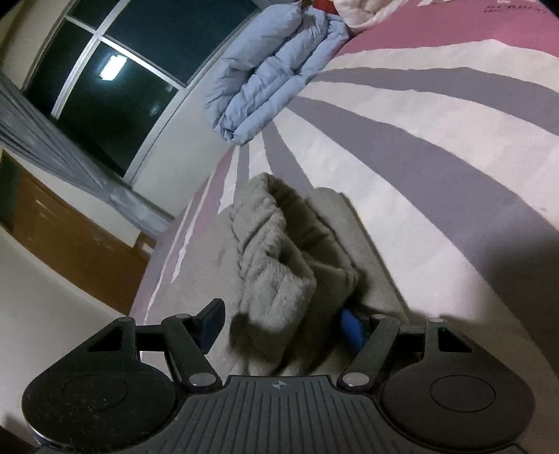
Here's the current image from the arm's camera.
The photo places the spot at pixel 218,432 at a depth of 0.039 metres.
The distance between the lens and the spot at pixel 200,139 is 1.512 metres.
Looking at the spot at pixel 145,317 and the spot at pixel 85,160, what sits nearer the lens is the spot at pixel 145,317.
The camera sees the spot at pixel 312,361 at a depth of 0.118 metres.
